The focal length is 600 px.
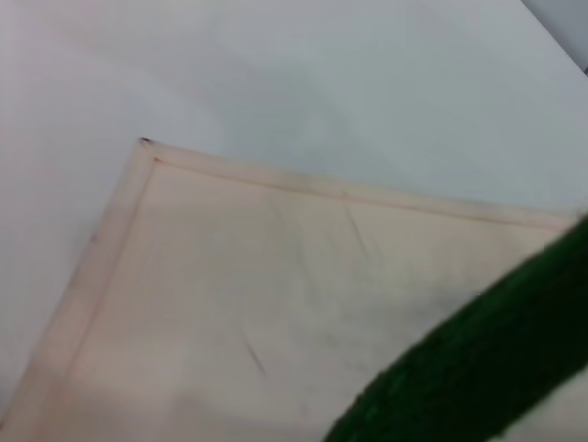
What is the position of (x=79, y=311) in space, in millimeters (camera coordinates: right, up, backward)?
(-99, -42, -280)

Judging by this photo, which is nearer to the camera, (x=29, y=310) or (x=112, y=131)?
(x=29, y=310)

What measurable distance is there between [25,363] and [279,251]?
12.8 centimetres

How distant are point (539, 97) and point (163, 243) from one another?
0.297m

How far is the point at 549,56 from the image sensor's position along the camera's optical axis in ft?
1.565

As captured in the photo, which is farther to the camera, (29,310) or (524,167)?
(524,167)

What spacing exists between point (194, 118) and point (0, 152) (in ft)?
0.356

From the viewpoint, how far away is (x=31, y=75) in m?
0.368

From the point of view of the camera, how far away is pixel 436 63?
0.444 meters

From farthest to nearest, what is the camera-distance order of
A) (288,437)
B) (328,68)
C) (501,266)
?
(328,68), (501,266), (288,437)

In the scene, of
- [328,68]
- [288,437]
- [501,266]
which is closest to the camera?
[288,437]

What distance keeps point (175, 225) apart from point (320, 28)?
21.3 centimetres

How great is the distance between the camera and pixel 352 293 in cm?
30.7

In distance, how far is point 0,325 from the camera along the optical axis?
0.271 meters

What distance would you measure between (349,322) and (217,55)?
8.42 inches

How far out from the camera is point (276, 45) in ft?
1.403

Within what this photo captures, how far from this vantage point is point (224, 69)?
15.85 inches

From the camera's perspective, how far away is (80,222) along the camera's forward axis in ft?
1.014

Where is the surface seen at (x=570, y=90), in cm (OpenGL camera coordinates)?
(20.6, 9.8, -45.4)

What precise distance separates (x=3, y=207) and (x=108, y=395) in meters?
0.117

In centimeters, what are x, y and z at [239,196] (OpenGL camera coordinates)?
(-3.0, 1.4, -33.4)

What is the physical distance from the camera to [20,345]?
10.49 inches

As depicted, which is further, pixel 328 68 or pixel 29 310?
pixel 328 68
